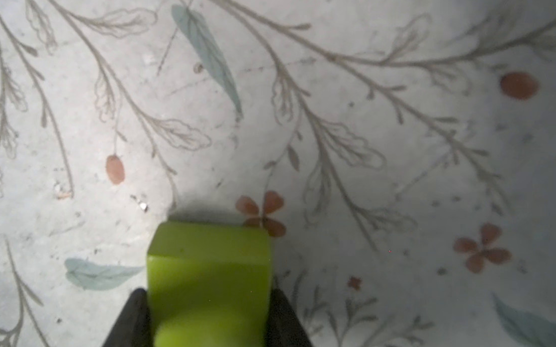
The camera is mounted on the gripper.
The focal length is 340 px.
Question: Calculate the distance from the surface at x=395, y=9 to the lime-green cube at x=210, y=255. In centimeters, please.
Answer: Roughly 6.8 cm.

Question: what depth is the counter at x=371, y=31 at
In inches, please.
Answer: Roughly 3.1 in.

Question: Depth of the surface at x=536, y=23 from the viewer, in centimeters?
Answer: Roughly 8.0 cm.

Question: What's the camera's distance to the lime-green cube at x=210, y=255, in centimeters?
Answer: Roughly 8.4 cm.

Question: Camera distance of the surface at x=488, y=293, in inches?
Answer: Roughly 4.1 in.

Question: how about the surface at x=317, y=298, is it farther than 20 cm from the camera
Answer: No.

